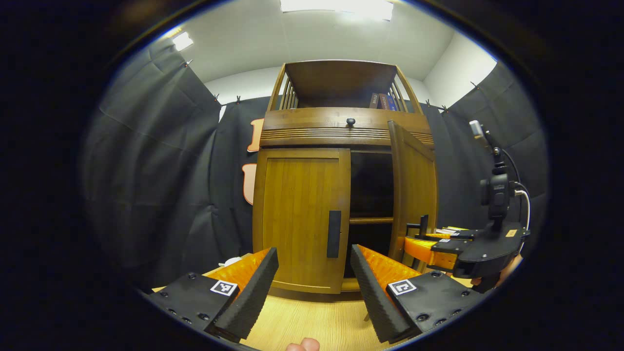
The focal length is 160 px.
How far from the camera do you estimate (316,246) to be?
16.34 inches

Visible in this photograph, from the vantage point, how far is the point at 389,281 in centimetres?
7.2

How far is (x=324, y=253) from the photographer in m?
0.408

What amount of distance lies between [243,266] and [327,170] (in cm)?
37.4

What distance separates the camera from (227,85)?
75.53 inches

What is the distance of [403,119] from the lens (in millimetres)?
425

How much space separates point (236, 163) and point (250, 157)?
0.145m

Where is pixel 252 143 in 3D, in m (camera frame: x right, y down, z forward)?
(-0.429, -0.291, 1.053)

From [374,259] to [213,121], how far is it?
1.467 m

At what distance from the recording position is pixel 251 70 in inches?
74.91

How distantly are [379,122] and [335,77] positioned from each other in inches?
20.48

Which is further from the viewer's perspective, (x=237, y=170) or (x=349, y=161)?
(x=237, y=170)

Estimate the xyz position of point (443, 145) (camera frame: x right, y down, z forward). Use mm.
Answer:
(972, -274, 818)

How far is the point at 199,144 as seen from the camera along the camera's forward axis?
0.924 m

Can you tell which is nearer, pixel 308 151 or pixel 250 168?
pixel 308 151

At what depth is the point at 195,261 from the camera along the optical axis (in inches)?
27.70

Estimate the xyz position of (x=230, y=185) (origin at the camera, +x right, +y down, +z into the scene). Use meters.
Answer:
(-0.637, 0.060, 1.113)

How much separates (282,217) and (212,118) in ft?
3.982

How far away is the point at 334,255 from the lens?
1.202ft

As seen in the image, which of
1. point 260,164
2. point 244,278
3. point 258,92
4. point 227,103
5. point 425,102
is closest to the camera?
point 244,278

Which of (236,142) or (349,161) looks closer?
(349,161)

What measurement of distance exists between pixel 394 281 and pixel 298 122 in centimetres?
51.2

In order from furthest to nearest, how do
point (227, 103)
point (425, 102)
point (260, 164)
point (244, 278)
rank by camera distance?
point (227, 103), point (425, 102), point (260, 164), point (244, 278)
